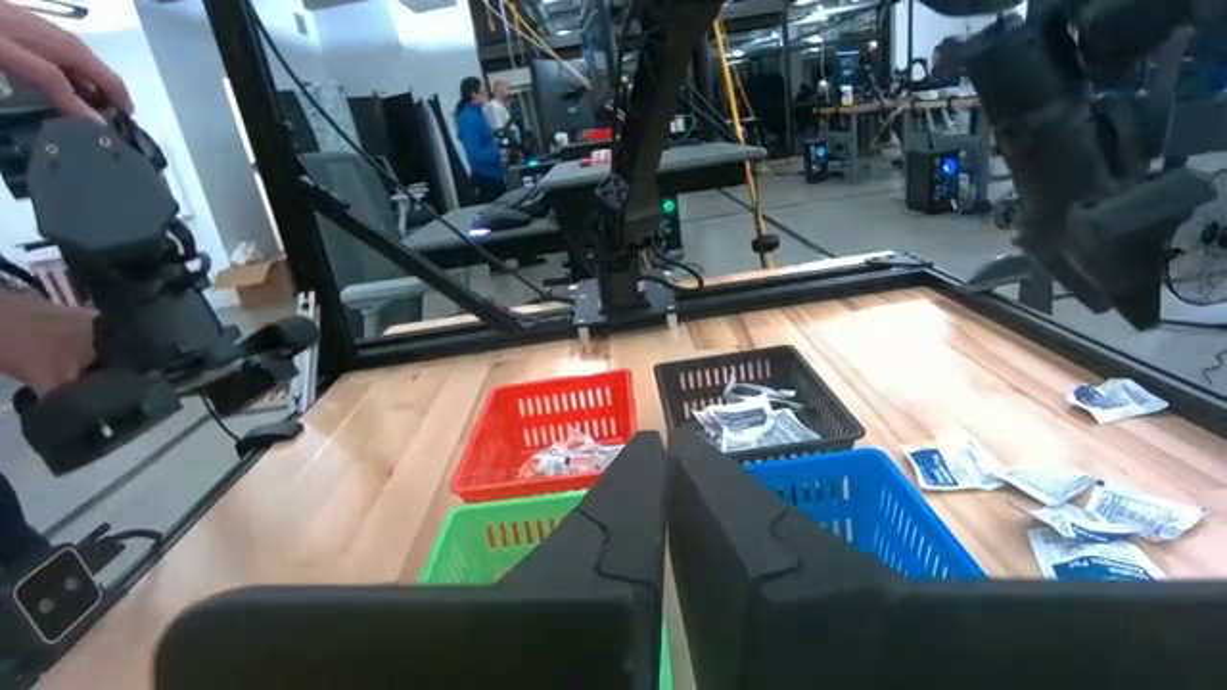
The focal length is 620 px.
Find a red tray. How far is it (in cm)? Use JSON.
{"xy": [533, 411], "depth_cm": 49.1}
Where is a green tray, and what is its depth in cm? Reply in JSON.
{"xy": [491, 533], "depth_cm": 34.0}
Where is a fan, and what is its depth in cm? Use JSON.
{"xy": [1195, 276], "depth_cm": 243.3}
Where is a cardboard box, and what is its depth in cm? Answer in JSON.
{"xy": [261, 280], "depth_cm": 473.3}
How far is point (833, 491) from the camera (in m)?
0.332
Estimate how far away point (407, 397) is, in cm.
66.4
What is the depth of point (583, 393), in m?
0.489
